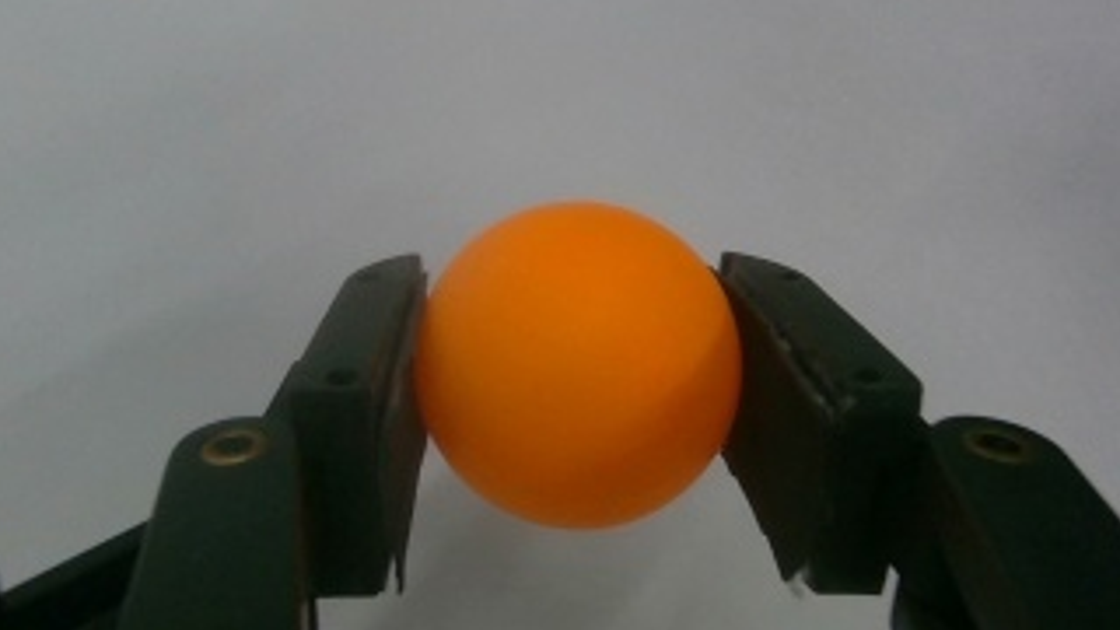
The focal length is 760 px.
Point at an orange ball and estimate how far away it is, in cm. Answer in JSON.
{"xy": [575, 351], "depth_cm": 7.3}
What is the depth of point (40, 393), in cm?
13.7
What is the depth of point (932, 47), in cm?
25.6
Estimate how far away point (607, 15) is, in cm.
22.6
